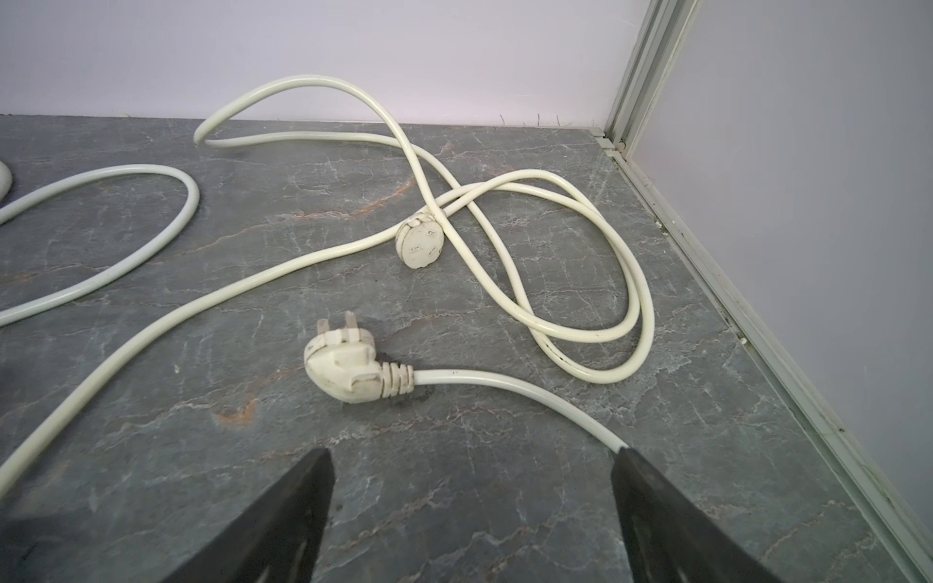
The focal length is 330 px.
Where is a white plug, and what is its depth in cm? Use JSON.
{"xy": [345, 369], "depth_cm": 15.9}
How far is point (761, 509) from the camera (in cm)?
16.1
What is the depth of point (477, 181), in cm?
31.3
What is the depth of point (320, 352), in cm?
15.9
